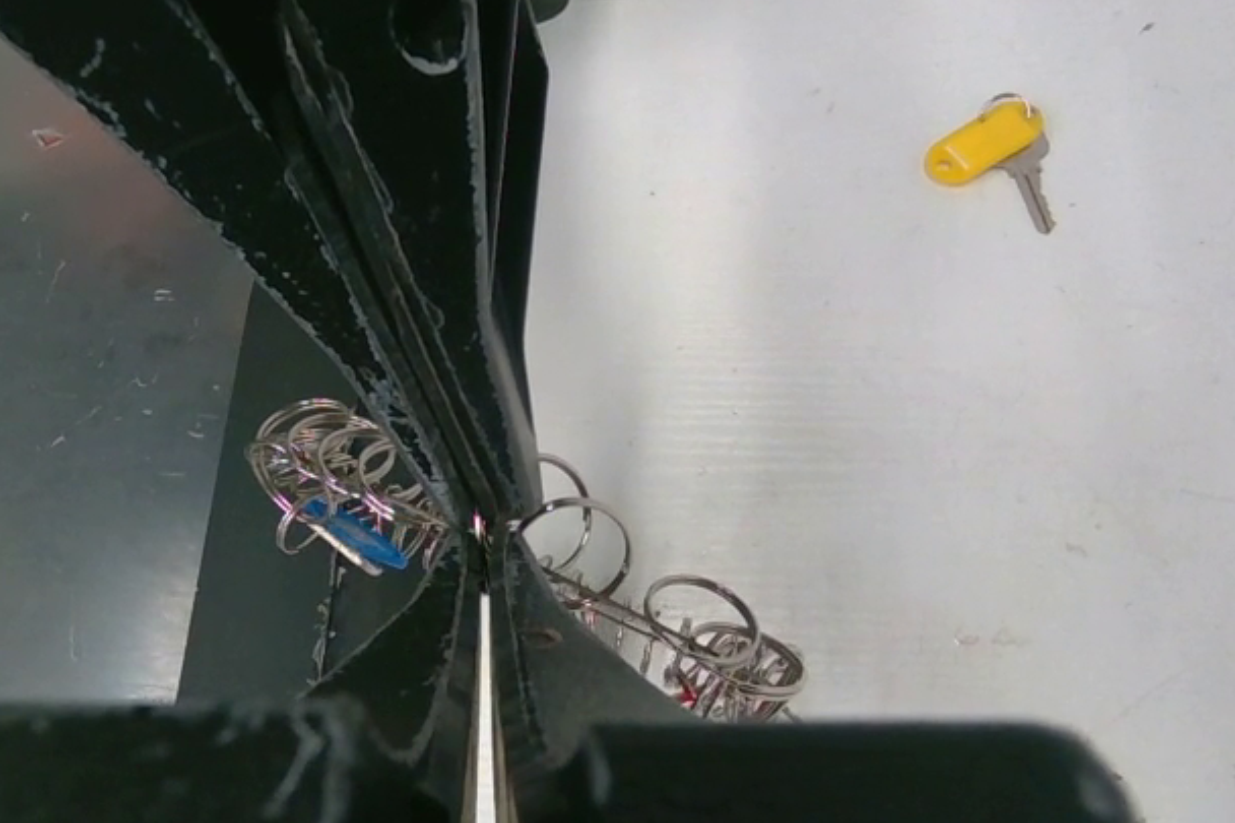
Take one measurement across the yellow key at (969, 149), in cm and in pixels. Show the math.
Physical size ≈ 4.8 cm
Edge pixels: (931, 176), (1034, 107)
Apparent size = √((1034 − 931)² + (176 − 107)²) = 124 px
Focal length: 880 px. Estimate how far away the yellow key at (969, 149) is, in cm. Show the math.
Distance = focal length × physical size / apparent size = 880 × 4.8 / 124 = 34.1 cm
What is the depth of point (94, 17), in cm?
8.4
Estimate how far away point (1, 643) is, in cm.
41.4
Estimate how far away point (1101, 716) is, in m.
0.300
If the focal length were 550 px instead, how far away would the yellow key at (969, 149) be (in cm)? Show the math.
Distance = focal length × physical size / apparent size = 550 × 4.8 / 124 = 21.3 cm
